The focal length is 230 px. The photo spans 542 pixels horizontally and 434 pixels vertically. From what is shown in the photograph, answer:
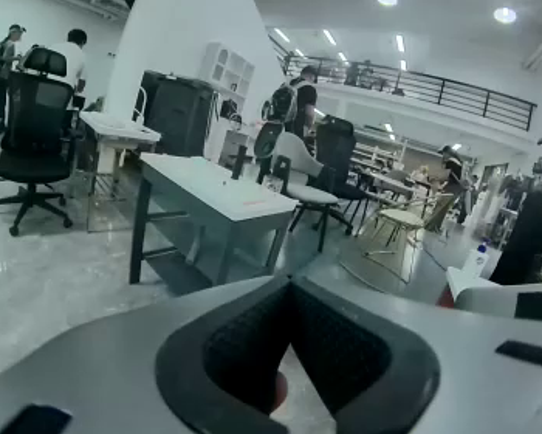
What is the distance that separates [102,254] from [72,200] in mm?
837

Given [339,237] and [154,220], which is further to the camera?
[339,237]

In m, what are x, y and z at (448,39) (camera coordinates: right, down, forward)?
(4.345, -4.095, 3.704)

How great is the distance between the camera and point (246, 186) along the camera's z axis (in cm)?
108.5

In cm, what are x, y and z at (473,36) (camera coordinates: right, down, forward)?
(481.2, -399.5, 329.6)

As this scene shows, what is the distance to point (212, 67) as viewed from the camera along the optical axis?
2.960 meters

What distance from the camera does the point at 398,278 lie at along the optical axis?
164.9 centimetres

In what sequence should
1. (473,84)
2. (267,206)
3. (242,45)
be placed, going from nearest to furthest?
1. (267,206)
2. (242,45)
3. (473,84)

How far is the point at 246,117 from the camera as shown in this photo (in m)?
4.207

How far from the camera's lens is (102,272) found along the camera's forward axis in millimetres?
1289

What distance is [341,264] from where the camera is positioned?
1664mm

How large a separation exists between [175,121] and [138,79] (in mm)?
564

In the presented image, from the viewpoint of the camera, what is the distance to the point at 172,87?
76.05 inches

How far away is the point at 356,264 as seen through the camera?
1.729 metres

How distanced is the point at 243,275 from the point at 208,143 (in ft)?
6.043

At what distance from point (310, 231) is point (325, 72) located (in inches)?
217.05

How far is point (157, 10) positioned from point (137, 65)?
0.611 meters

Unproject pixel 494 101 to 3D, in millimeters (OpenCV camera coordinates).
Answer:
(5590, -2571, 3882)

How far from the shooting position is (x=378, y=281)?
1.550 metres

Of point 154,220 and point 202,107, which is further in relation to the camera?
point 202,107

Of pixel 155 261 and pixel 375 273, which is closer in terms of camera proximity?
pixel 155 261

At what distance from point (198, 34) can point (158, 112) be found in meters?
1.651

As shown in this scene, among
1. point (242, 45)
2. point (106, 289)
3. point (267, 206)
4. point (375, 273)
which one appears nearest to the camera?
point (267, 206)
